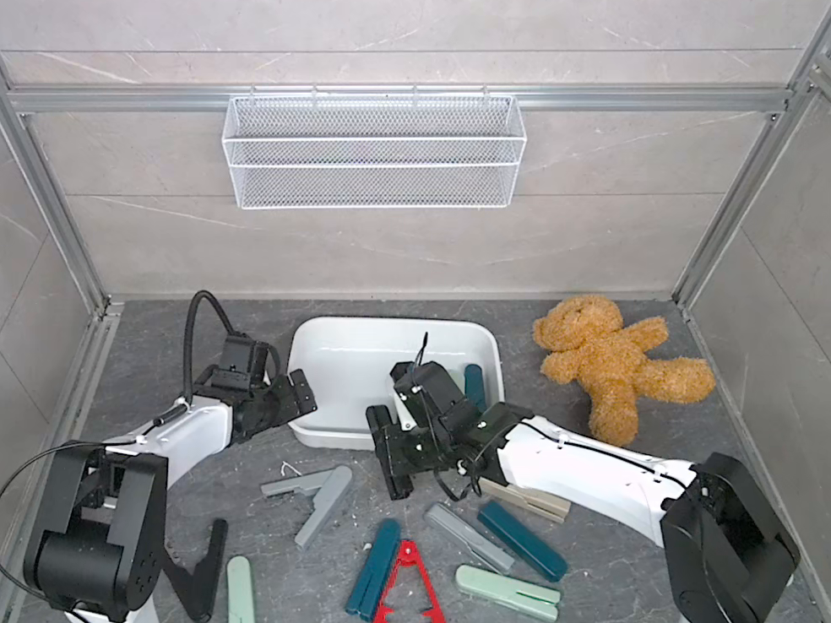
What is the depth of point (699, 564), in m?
0.467
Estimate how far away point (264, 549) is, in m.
0.909
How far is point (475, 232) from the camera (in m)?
1.153
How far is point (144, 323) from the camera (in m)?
1.201
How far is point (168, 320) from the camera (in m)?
1.202
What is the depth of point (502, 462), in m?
0.628
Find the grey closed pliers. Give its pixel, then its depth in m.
(482, 545), 0.874 m
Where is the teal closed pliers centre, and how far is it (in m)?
(367, 596), 0.842 m
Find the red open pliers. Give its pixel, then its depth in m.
(408, 554), 0.876 m
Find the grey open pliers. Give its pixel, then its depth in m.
(327, 487), 0.948 m
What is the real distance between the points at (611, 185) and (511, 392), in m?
0.404
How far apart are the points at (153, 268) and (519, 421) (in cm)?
85.7
